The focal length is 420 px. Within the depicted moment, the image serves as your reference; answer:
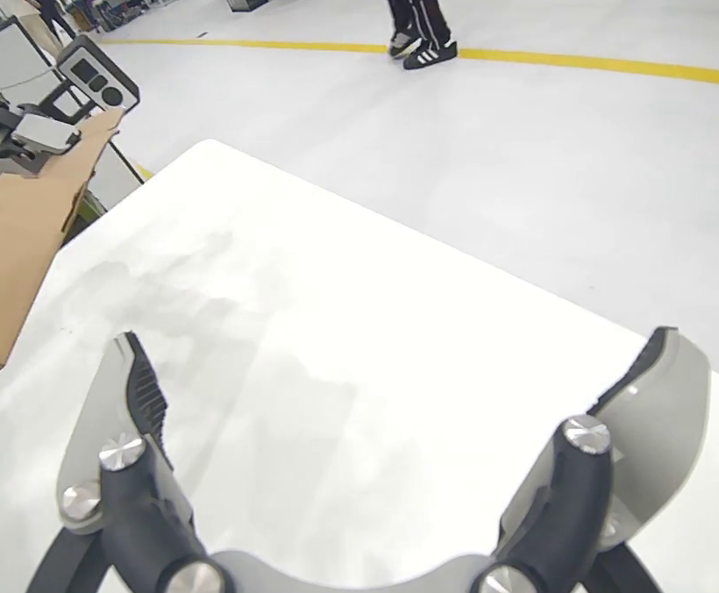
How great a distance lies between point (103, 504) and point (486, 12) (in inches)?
110.84

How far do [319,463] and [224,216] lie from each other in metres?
0.36

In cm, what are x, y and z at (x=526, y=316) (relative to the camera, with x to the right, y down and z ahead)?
(12.7, 1.3, 31.5)

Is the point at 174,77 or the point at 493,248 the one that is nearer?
the point at 493,248

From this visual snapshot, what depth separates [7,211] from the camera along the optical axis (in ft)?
0.84

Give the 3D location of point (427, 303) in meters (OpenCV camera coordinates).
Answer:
(0.057, 0.003, 0.358)

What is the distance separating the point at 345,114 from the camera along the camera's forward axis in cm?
195.8

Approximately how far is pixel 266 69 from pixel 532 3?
159.5 centimetres

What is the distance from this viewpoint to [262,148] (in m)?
1.99

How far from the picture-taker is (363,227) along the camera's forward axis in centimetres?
44.5

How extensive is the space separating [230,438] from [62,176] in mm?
228

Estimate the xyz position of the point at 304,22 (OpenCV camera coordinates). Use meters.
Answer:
(-0.404, -1.992, 2.965)

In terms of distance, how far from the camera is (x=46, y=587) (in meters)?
0.07

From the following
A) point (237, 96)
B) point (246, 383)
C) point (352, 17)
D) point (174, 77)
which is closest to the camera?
point (246, 383)

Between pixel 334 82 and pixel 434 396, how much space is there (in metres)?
2.29

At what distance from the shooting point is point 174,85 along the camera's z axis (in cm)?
294.2

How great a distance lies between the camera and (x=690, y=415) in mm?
76

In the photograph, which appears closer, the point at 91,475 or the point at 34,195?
the point at 91,475

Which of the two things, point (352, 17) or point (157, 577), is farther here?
point (352, 17)

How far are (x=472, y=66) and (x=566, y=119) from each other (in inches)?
26.71

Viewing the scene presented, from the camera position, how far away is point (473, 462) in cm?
26.7

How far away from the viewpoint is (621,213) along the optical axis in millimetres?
1112

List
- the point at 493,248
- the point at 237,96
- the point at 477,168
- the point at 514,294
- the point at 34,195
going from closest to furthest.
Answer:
the point at 34,195
the point at 514,294
the point at 493,248
the point at 477,168
the point at 237,96
